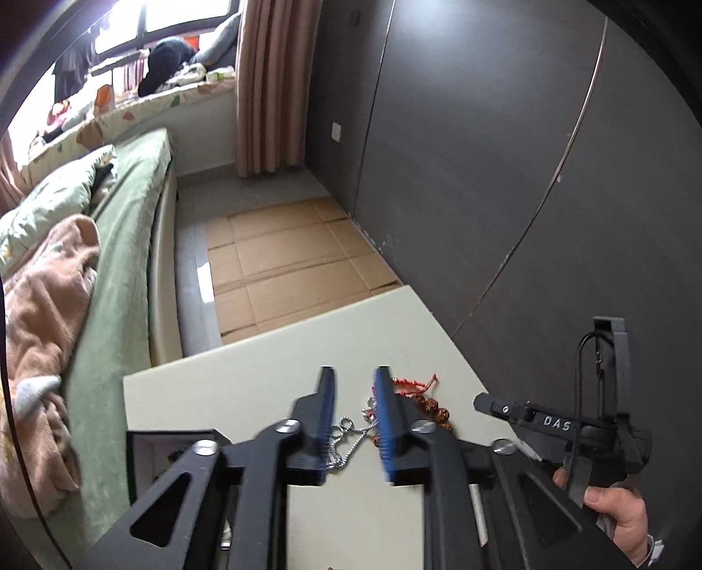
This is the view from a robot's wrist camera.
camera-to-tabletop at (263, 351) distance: 31.3 cm
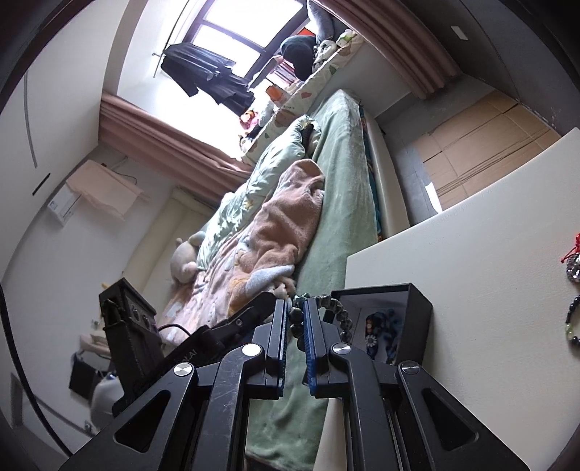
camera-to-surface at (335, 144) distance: 66.9 cm
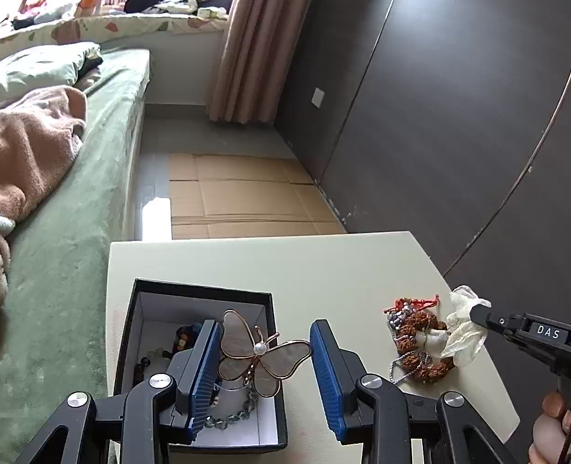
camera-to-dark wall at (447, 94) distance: 67.5 cm
